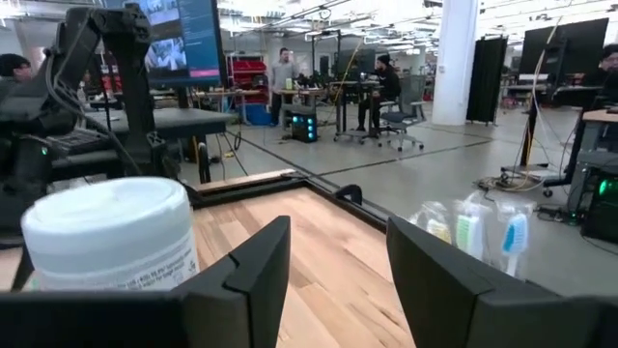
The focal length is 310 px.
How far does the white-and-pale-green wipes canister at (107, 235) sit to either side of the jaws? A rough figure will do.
14 cm to the left
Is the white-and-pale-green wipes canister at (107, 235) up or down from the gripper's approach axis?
down
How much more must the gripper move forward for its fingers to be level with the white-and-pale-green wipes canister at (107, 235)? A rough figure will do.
7 cm
